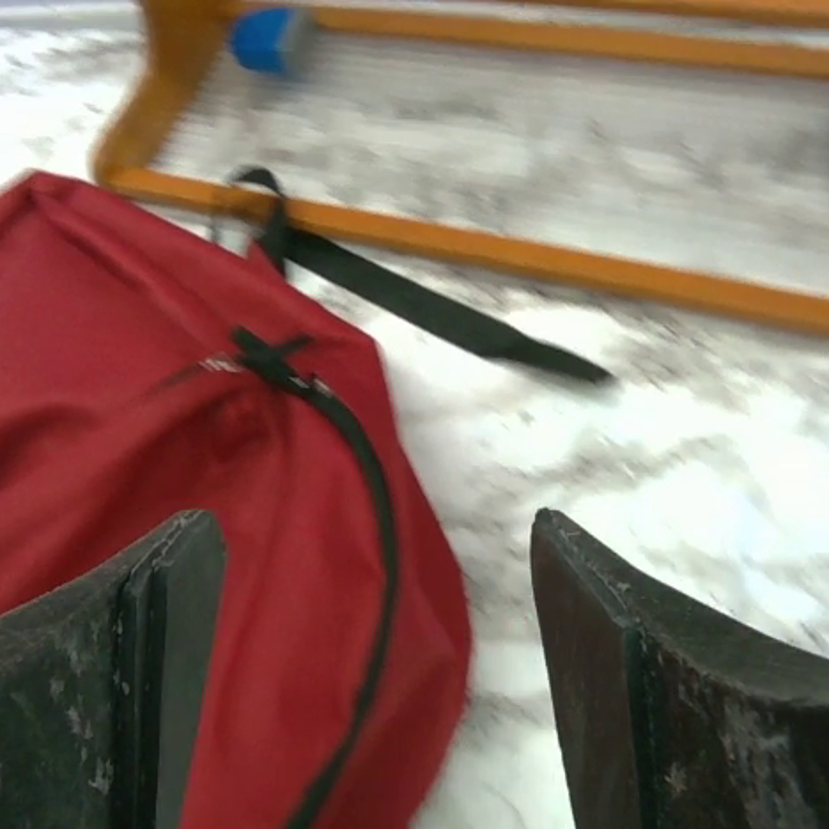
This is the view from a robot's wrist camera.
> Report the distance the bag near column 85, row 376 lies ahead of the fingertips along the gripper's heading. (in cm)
Roughly 16.8 cm.
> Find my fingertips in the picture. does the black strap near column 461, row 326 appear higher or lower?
The black strap near column 461, row 326 is higher in the picture.
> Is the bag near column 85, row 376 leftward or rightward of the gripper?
Hmm, left.
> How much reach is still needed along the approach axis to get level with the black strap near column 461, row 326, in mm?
Approx. 242 mm.
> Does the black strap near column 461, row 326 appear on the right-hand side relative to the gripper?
yes
